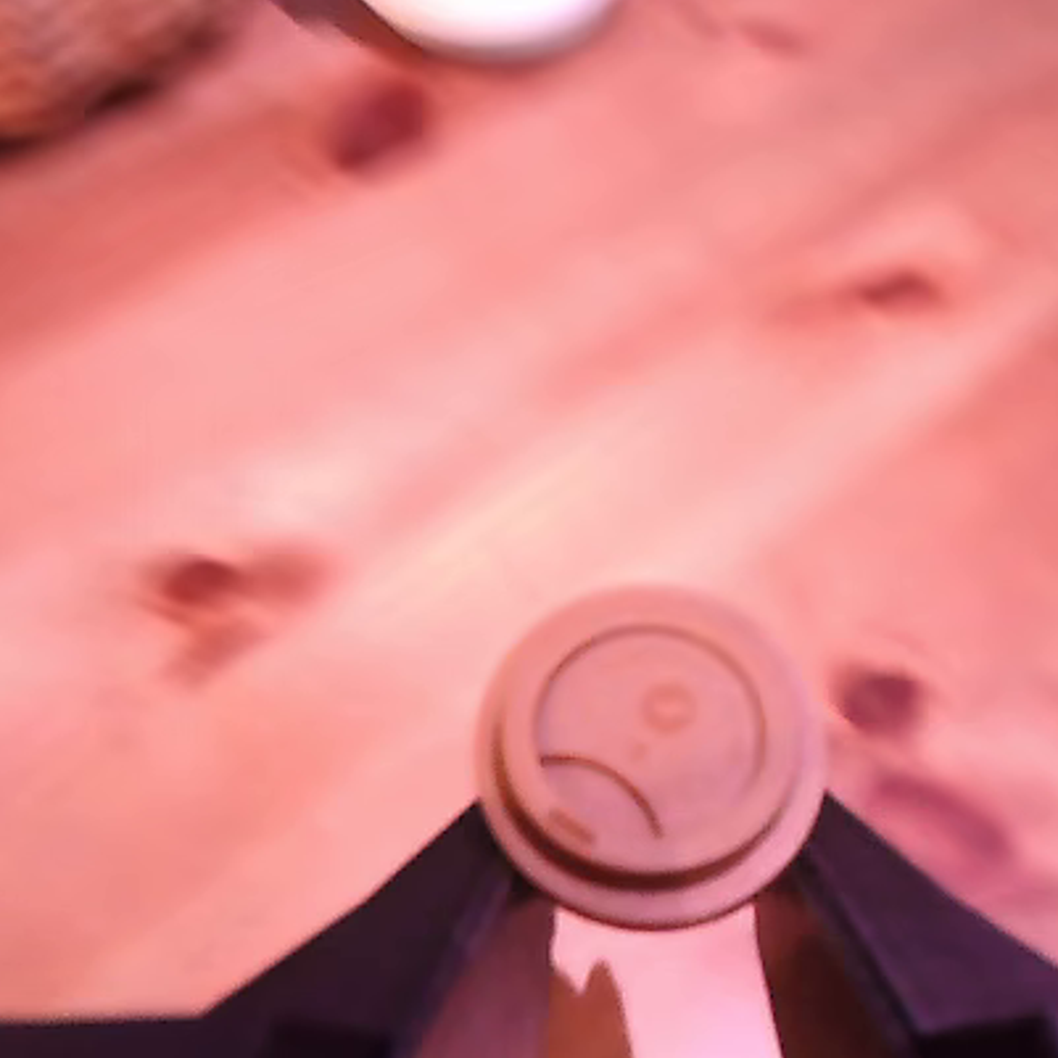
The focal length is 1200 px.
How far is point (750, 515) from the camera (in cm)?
24.2
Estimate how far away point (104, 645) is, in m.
0.22
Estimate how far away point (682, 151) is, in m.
0.31
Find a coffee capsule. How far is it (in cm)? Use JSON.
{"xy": [653, 750], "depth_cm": 9.8}
